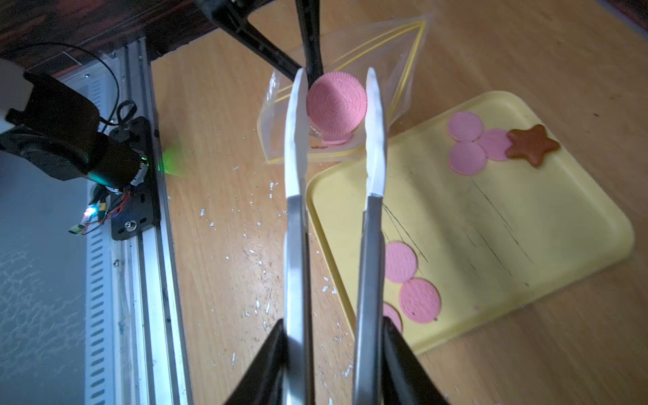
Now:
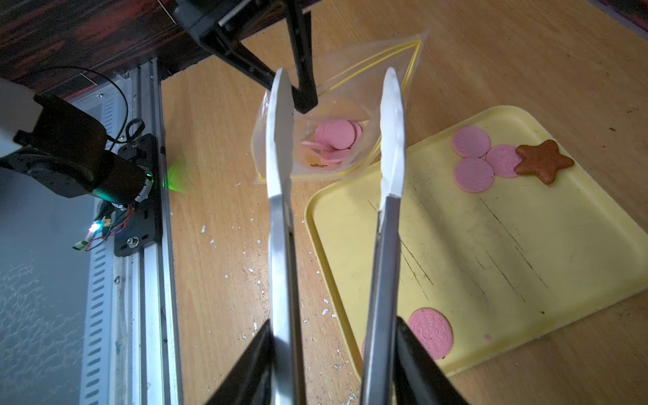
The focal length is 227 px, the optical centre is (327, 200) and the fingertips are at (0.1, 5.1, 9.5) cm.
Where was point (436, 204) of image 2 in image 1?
[431, 186]
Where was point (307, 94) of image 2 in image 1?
[314, 74]
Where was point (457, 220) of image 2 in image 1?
[450, 201]
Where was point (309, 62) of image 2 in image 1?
[316, 42]
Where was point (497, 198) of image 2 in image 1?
[488, 180]
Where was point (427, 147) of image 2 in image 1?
[423, 132]
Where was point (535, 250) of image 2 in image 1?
[522, 228]
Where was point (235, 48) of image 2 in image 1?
[245, 25]
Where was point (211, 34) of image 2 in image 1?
[223, 10]
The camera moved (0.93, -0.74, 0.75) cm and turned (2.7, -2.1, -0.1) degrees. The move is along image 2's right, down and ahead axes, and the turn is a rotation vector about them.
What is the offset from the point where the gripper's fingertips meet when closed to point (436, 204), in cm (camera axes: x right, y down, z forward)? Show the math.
Match in image 1: (431, 186)
Lens distortion: small
With the camera's turn undone = (431, 186) rotated by (-2.7, 2.1, 0.1) degrees = (441, 197)
Shift in y = 197 - 204 = -7 px, too small to triangulate
Depth by eye: about 27.3 cm
Right of the camera = (x - centre x) * depth / focal length = (436 - 327) * 27.3 / 227 = 13.1 cm
Down from the camera = (y - centre y) * depth / focal length = (204 - 200) * 27.3 / 227 = 0.5 cm
Offset = (right, down, depth) - fingertips = (13.1, 0.5, 27.3) - (0.1, 5.1, 9.5) = (13.0, -4.6, 17.8) cm
Would the fingertips close on that exact spot? no
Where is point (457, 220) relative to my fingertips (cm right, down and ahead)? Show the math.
Match in image 1: (450, 201)
Lens distortion: small
With the camera's turn undone = (450, 201) rotated by (-2.7, 2.1, 0.1) degrees = (461, 212)
Shift in y = 212 - 220 = -8 px, too small to triangulate
Depth by eye: about 26.2 cm
Right of the camera: about 14.9 cm
Down from the camera: about 2.1 cm
Offset = (right, down, depth) - fingertips = (14.9, 2.1, 26.2) - (0.1, 5.1, 9.5) = (14.8, -3.0, 16.7) cm
Would the fingertips close on that exact spot? no
